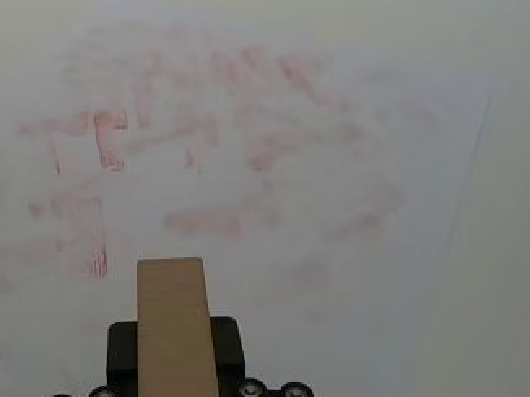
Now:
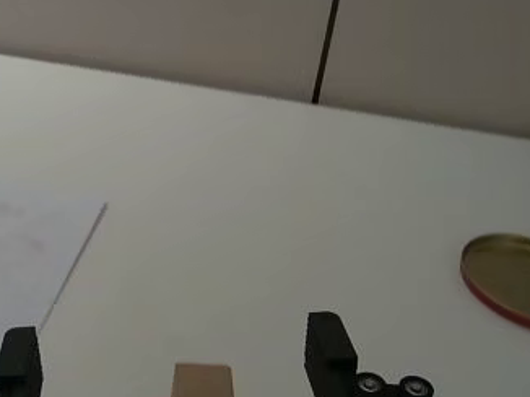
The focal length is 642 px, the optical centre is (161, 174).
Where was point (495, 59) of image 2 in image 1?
out of view
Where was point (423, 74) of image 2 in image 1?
out of view
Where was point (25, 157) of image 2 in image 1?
[382, 28]
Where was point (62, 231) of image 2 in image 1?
[450, 107]
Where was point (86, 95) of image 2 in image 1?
out of view
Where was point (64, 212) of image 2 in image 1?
[445, 87]
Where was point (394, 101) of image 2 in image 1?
out of view
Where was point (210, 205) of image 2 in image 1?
out of view
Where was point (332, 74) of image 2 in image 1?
out of view
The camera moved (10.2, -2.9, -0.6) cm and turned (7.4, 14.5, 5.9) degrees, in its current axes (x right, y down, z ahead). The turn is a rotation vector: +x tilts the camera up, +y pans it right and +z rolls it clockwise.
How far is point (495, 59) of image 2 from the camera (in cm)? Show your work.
In image 1: out of view, so can't triangulate
Depth by eye ≈ 45.0 cm
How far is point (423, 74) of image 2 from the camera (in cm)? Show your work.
In image 1: out of view, so can't triangulate
Depth by eye ≈ 46.6 cm
